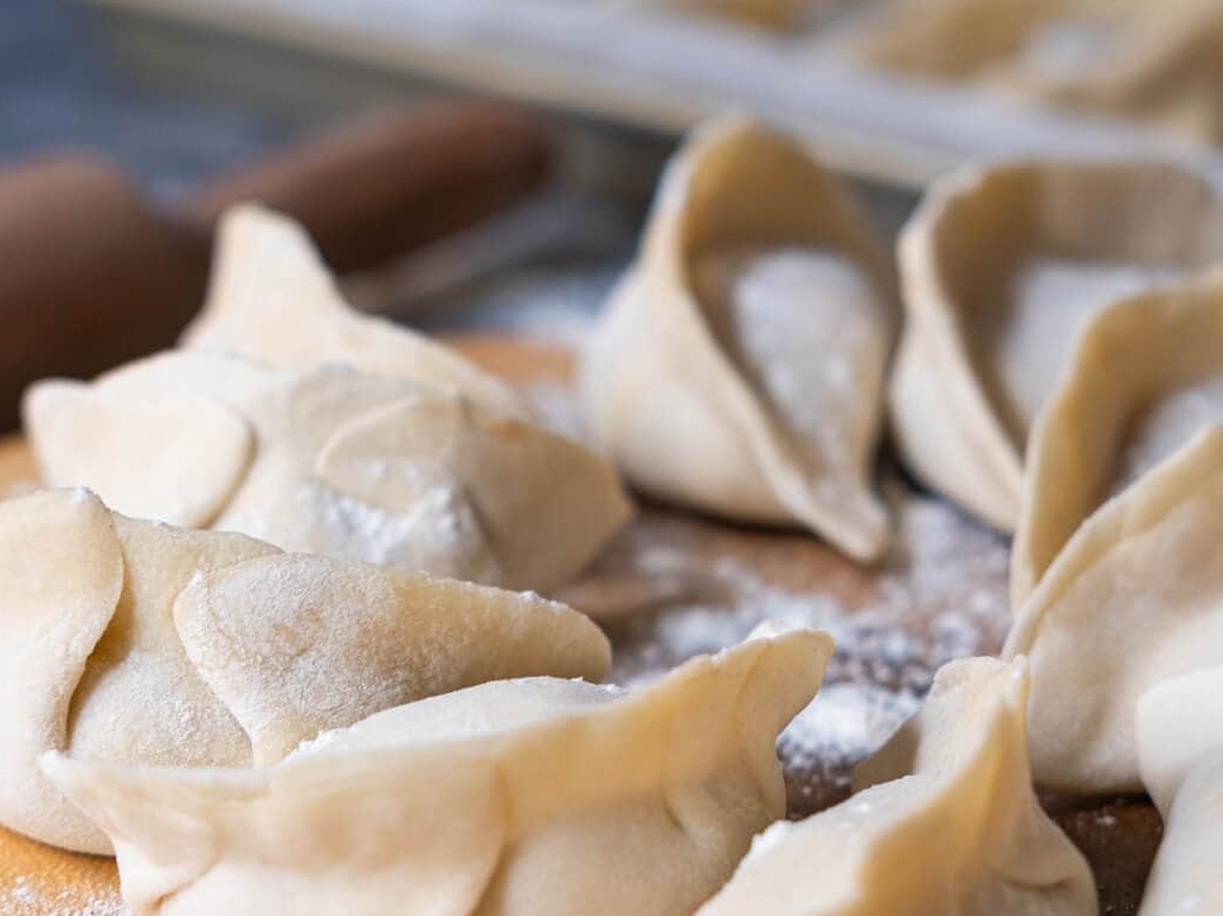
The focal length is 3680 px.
depth from camera for the dumpling wrapper @ (467, 837) -> I'd estimate 40.0 centimetres.
